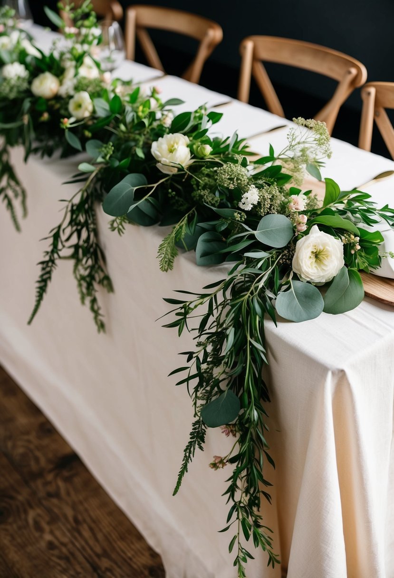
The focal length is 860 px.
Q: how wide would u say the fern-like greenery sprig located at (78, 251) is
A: 0.12 meters
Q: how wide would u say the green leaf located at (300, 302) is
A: 0.07 meters
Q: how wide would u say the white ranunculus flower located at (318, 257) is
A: 0.09 meters
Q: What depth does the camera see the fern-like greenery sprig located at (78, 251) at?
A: 1.86 meters
